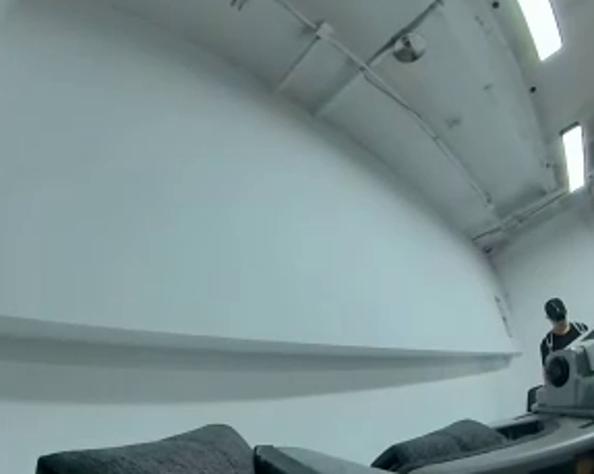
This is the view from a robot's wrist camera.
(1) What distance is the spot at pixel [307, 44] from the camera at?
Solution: 1.91 metres.
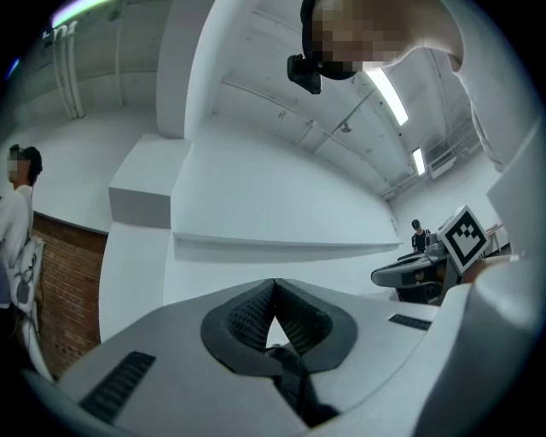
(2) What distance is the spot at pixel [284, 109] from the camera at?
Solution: 1.53 metres.
